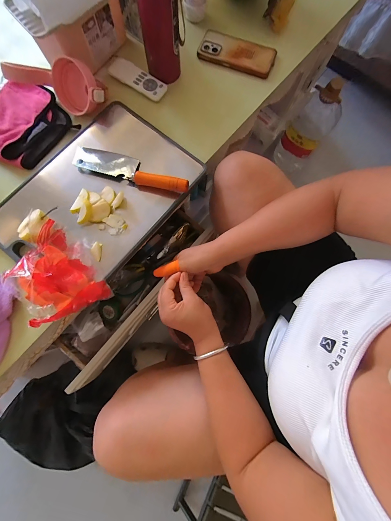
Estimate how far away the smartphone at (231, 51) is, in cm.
48.7
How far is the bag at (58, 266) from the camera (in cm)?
34.9
